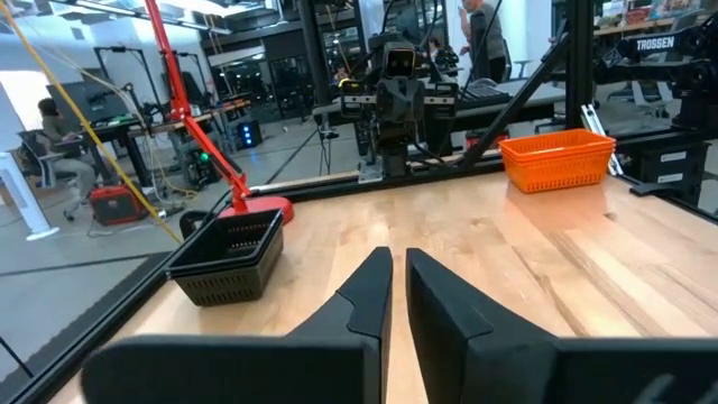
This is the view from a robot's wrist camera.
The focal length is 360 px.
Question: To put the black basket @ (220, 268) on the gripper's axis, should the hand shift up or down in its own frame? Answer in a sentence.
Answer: Move down.

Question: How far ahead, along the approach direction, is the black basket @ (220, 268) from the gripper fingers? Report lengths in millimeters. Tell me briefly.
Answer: 275 millimeters.

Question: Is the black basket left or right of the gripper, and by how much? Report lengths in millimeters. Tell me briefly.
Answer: Estimate: 176 millimeters left.

